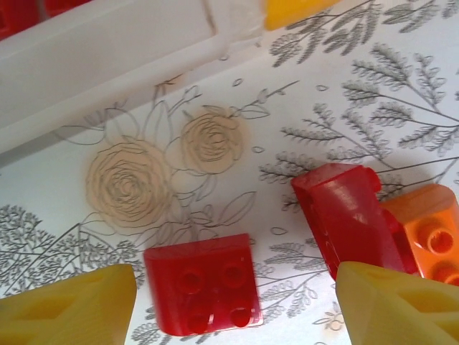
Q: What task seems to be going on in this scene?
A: Sorting toy bricks into a container
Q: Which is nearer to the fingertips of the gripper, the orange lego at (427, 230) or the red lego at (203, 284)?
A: the red lego
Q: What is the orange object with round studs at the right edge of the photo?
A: A toy building brick
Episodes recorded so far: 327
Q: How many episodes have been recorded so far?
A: So far, 327 episodes have been recorded.
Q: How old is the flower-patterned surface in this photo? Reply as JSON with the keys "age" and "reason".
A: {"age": null, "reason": "The surface's age can't be told from the photo."}
